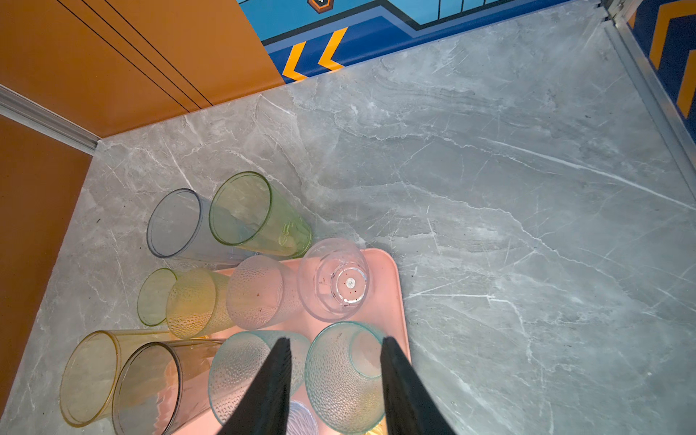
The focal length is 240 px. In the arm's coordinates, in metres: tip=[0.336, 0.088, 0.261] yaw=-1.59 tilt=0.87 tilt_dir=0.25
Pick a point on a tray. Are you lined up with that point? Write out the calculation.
Tray: at (375, 314)
Spot straight below the gripper: (398, 325)
Error right in the image ≈ -0.029 m
Error up in the image ≈ 0.012 m
Image right, in the arm's axes = (cos(yaw), sin(yaw)) = (cos(-1.59), sin(-1.59)) = (-0.019, -1.000)
Image up, in the arm's axes = (-sin(yaw), cos(yaw)) = (1.000, -0.019)
Move = error right × image right + error up × image up = -0.029 × (-0.019, -1.000) + 0.012 × (1.000, -0.019) = (0.013, 0.029) m
New position = tip + move = (0.336, 0.088) + (0.013, 0.029) = (0.349, 0.117) m
Length of the move = √(0.013² + 0.029²) = 0.032 m
Lined up (within 0.02 m)? 0.032 ≥ 0.02, so no
